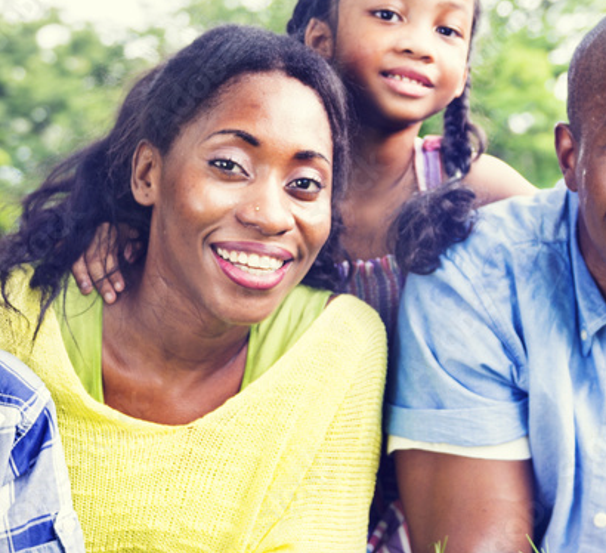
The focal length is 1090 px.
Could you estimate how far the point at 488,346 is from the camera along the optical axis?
8.85 ft

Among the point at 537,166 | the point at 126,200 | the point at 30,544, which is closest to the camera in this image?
the point at 30,544

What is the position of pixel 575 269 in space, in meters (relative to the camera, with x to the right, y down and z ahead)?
(0.70, -0.02, 2.76)

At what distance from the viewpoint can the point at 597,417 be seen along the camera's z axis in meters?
2.67

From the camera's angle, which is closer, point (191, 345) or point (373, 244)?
point (191, 345)

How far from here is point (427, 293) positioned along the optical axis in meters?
2.80

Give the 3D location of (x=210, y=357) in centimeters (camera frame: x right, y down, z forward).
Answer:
(-23, 20, 278)

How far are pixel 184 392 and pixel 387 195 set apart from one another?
1036mm

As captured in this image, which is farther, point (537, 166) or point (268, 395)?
point (537, 166)

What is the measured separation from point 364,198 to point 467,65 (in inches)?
23.1

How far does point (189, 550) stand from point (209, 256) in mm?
699

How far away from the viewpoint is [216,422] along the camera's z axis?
263 cm

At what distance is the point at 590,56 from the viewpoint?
2.60 m

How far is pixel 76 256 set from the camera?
293 cm

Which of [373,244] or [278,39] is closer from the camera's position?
[278,39]

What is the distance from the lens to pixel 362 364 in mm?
2763

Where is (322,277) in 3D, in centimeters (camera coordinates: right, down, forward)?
(6, 0, 303)

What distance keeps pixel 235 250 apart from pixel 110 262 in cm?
45

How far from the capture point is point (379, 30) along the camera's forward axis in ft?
10.9

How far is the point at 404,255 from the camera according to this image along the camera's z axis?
2.91 metres

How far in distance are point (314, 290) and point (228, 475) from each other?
0.60 metres

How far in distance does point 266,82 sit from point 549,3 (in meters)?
10.5

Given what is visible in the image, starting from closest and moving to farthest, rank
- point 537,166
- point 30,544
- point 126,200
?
point 30,544 < point 126,200 < point 537,166
